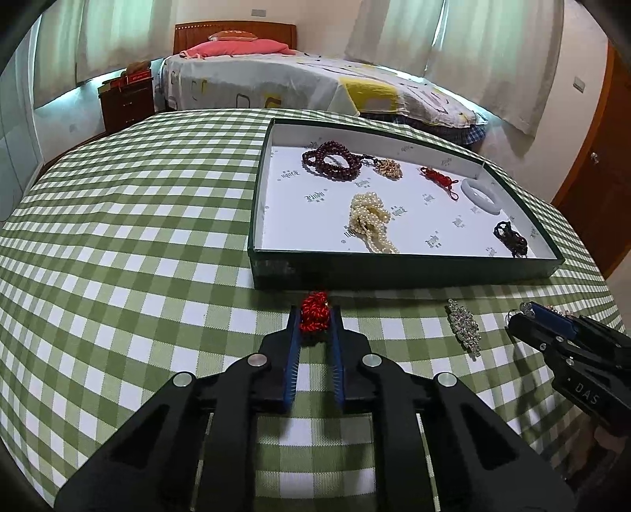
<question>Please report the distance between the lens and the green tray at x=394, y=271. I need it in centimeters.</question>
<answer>13.4 cm.</answer>
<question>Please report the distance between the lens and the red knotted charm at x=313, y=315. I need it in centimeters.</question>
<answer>11.2 cm.</answer>
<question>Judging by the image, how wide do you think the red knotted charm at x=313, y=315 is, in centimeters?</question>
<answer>1.4 cm.</answer>
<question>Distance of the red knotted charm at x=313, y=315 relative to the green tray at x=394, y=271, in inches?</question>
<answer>2.1 in.</answer>
